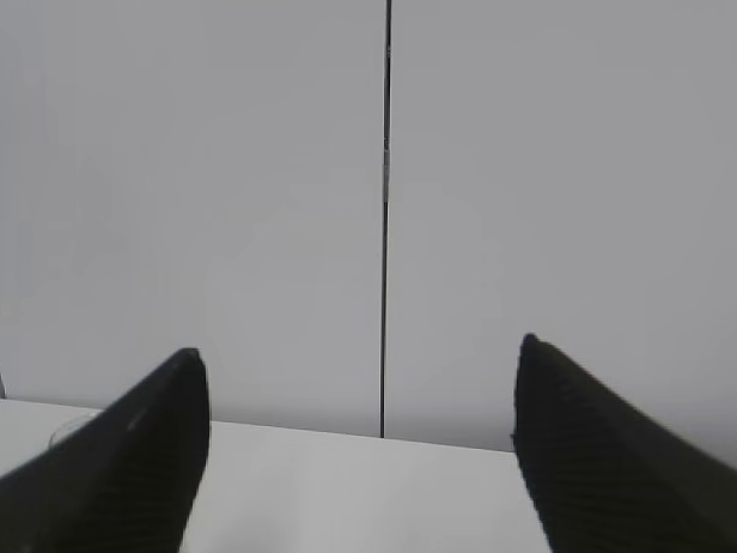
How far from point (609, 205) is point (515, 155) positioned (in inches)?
3.46

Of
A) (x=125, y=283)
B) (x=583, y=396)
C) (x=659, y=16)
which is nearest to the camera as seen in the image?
(x=583, y=396)

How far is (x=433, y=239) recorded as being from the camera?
0.506 metres

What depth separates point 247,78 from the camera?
0.466m

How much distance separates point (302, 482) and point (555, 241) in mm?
300

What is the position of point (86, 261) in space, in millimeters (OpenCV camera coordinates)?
(-265, -14, 556)

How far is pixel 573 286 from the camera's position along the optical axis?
50.9 cm

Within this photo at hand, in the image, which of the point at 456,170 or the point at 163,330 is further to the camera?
the point at 163,330

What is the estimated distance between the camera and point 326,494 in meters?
0.503

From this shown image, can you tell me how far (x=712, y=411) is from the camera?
21.43 inches

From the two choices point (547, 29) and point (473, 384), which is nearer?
point (547, 29)

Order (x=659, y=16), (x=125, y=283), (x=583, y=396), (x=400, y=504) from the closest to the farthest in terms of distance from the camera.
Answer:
(x=583, y=396), (x=659, y=16), (x=400, y=504), (x=125, y=283)

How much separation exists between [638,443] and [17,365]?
674 mm

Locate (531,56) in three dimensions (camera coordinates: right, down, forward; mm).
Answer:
(122, -164, 436)

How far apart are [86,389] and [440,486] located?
1.239 ft

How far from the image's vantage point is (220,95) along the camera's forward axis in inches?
18.69

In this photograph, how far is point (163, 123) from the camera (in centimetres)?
49.1

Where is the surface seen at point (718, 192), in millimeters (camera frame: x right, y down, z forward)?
(274, -66, 463)

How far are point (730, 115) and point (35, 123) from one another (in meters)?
0.560

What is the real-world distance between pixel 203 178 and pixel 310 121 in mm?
109

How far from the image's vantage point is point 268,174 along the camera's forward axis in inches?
19.59

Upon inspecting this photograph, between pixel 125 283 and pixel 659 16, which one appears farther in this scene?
pixel 125 283

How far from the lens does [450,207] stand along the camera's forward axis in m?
0.492
